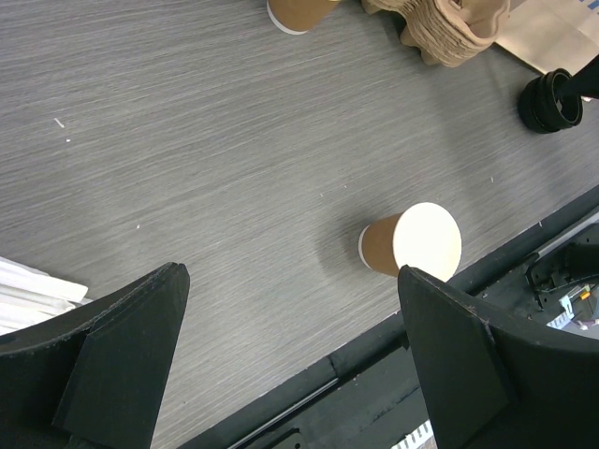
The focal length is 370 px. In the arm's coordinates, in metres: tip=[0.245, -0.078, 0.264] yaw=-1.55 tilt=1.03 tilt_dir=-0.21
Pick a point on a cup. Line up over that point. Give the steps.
Cup: at (418, 238)
Where the gripper would land: (208, 268)
Offset right in the picture ≈ 0.197 m
Offset up in the picture ≈ 0.030 m
Picture right, in the arm's axes = (cos(yaw), sin(yaw)) = (cos(-1.55), sin(-1.55)) = (0.021, -1.000)
Picture up, in the arm's axes = (-sin(yaw), cos(yaw)) = (1.000, 0.021)
Move = offset right * picture right + offset up * picture up = 0.197 * (0.021, -1.000) + 0.030 * (1.000, 0.021) = (0.034, -0.196) m
Target = tip + move = (0.245, -0.078) + (0.034, -0.196) = (0.279, -0.274) m
Distance to move = sqrt(0.034^2 + (-0.196)^2) = 0.199 m
Lined up already (within 0.02 m)? 0.199 >= 0.02, so no
